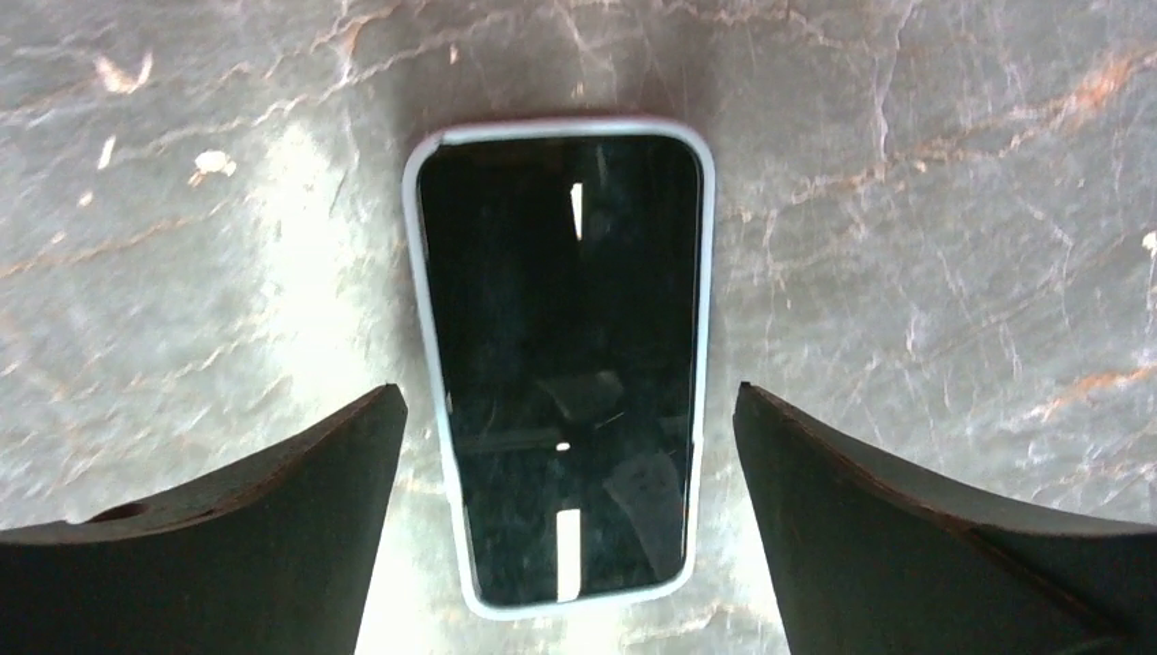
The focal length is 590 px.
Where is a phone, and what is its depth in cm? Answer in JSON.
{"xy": [560, 205], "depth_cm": 14.3}
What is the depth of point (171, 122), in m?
0.136
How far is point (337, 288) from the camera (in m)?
0.156
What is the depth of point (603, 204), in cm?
14.4
